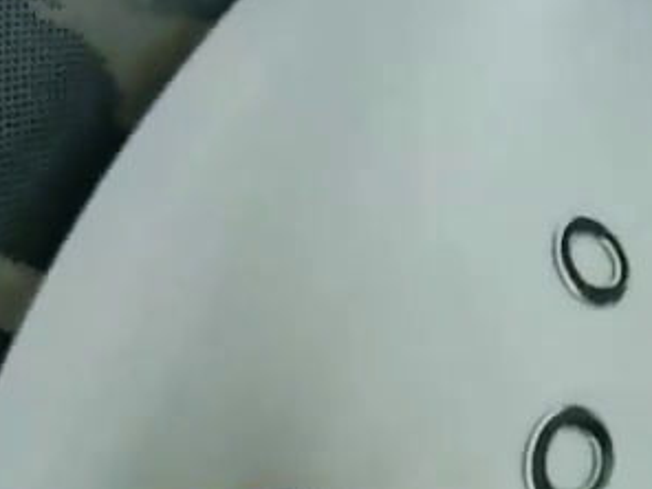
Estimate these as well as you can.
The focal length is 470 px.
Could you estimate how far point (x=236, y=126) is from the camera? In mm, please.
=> I'd estimate 169 millimeters.
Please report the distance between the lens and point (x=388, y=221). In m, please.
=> Looks like 0.155 meters.
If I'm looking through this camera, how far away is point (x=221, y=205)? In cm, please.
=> Roughly 15.4 centimeters from the viewpoint.
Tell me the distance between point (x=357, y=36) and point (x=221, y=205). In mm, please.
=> I get 105 millimeters.
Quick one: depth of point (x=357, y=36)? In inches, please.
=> Maybe 7.8 inches.
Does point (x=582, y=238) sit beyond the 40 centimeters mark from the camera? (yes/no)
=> no
